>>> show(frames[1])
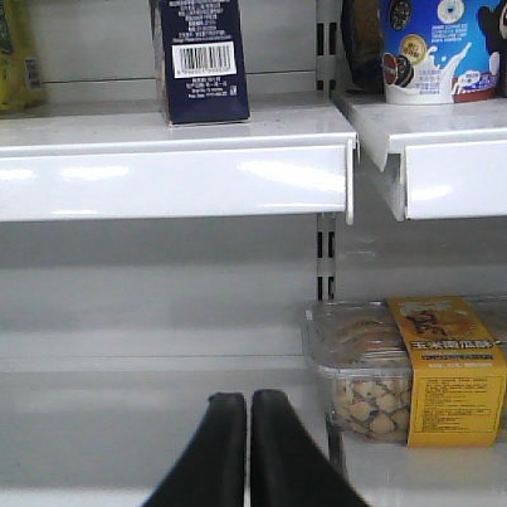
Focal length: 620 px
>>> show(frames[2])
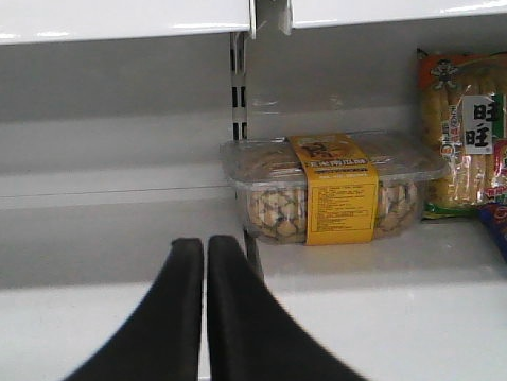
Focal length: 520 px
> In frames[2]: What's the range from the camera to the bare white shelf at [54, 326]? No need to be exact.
I'd say 492 mm.
